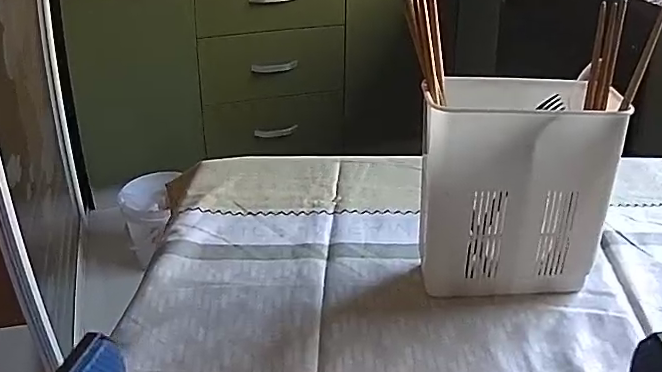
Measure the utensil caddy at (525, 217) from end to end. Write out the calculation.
Real size ≈ 16.3 cm
Opposite edges: (525, 79), (525, 292)
Size in the image = 292 - 79 = 213 px
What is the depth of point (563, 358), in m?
0.404
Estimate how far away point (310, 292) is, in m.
0.468
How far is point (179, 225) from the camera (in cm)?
54.2
